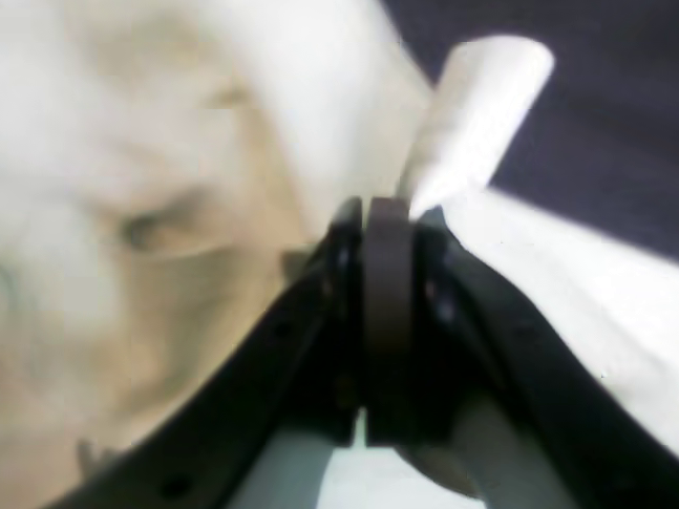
**Who is nearer to the camera, point [635, 215] or point [491, 311]? Reply in plain English.**
It's point [491, 311].

**So how far away from us is point [597, 422] in this picture? Reply in plain English.**
About 0.063 metres.

**farther from camera: point [212, 326] or point [573, 412]? Reply in plain English.**
Point [212, 326] is the more distant one.

**How far is point [667, 166] located from point [635, 215]? Reply in plain English.**
Estimated: 0.017 metres.

**How far does the camera sit from point [667, 166]? Reply in plain English.**
It's roughly 0.162 metres from the lens.

**Kindly provide the distance between point [212, 326] and point [551, 135]. Reply in plain English.**
Best guess: 0.112 metres.

**How far is point [597, 422] from point [573, 412]? Reply in plain English.**
roughly 0.003 metres

